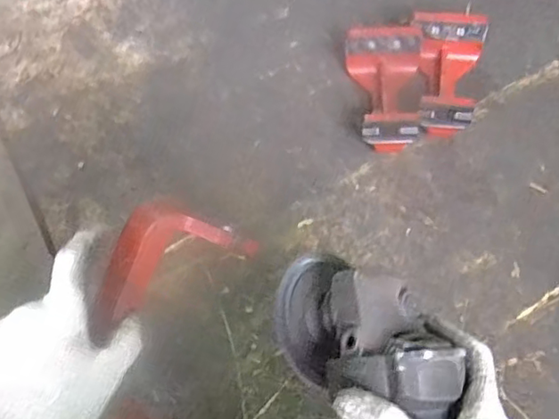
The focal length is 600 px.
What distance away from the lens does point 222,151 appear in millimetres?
852

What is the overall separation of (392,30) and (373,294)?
0.381 m

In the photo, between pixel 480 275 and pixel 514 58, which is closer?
pixel 480 275

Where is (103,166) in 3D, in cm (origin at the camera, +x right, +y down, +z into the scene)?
(-24.8, -6.1, 85.8)

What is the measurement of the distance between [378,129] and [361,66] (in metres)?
0.161

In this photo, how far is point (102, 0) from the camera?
1.020m

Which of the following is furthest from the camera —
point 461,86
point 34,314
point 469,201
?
point 461,86

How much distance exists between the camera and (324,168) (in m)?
0.814

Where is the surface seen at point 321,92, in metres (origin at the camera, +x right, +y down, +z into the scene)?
(0.062, -0.172, 0.877)

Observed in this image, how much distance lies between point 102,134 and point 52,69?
0.156 m

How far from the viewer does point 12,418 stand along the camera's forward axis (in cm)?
35.1

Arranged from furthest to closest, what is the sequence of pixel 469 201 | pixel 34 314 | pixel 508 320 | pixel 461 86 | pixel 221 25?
1. pixel 221 25
2. pixel 461 86
3. pixel 469 201
4. pixel 508 320
5. pixel 34 314

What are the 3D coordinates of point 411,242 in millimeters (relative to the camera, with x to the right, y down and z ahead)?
(169, 43, 757)

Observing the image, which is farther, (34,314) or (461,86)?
(461,86)

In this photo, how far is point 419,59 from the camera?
87.0 cm

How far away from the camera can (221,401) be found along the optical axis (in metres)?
0.672

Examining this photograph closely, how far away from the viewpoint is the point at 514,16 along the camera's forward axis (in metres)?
0.920

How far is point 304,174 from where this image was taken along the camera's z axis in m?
0.813

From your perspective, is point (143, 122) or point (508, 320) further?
point (143, 122)

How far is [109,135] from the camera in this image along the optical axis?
882 mm

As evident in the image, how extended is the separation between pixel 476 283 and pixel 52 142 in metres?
0.623

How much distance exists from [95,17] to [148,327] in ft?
1.844

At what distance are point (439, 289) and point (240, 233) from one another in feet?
0.863
